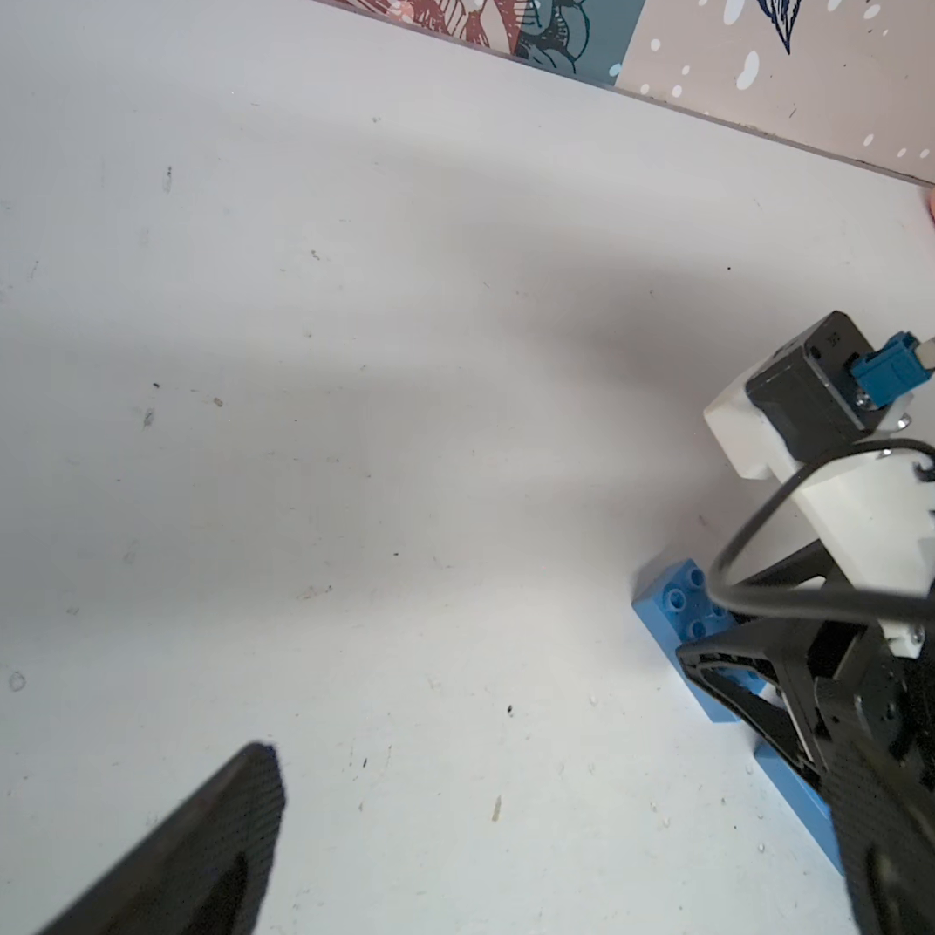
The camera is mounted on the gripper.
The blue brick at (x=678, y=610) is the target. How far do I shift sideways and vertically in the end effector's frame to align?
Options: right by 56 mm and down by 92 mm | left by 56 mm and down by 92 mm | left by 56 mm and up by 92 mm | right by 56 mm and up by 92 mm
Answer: right by 56 mm and down by 92 mm
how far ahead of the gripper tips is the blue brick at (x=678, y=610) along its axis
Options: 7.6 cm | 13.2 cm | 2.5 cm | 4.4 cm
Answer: 13.2 cm
